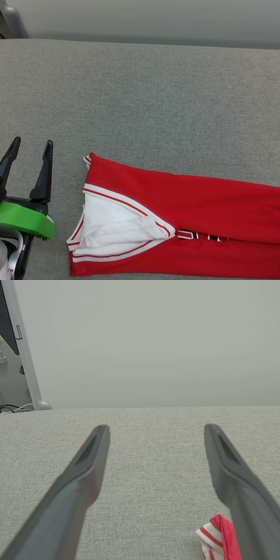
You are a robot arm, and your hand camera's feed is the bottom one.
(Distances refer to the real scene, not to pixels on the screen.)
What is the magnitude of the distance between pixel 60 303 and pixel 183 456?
46.8cm

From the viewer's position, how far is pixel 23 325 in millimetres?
584

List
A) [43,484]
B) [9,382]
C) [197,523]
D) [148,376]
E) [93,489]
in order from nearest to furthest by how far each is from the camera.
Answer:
[93,489] < [197,523] < [43,484] < [148,376] < [9,382]

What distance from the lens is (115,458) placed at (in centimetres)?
31.0

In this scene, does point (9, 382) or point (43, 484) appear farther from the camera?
point (9, 382)

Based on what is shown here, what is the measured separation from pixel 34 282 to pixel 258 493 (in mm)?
628

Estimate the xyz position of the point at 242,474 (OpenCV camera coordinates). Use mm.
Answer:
(34, 18, 77)

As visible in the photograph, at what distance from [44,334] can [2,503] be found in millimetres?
462

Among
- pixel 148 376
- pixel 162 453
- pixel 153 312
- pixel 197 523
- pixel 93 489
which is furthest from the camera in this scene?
pixel 148 376

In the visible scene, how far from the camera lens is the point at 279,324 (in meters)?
0.57

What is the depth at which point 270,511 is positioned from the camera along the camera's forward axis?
0.07 m

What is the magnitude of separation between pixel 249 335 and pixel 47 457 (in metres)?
0.54

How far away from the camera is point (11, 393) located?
1320 mm

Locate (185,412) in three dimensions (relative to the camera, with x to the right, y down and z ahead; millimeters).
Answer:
(80, -13, 417)

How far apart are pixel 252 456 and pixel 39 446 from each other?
29.0 cm

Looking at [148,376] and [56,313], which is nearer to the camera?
[56,313]

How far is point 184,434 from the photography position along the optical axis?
0.35 m

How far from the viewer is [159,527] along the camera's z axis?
0.23m

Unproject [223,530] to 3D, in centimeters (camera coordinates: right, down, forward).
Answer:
(7.0, 9.2, 19.8)

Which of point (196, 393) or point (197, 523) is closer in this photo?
point (197, 523)

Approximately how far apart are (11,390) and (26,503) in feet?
4.18

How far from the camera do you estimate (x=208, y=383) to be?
0.66 meters

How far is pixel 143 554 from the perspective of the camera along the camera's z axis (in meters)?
0.21
